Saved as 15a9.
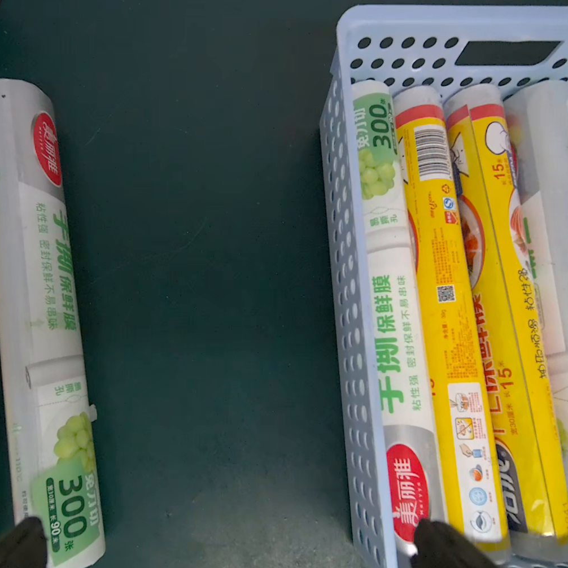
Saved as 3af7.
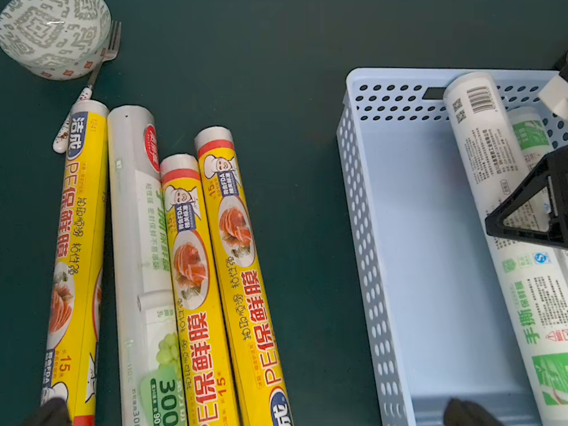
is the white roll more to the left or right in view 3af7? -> right
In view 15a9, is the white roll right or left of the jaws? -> left
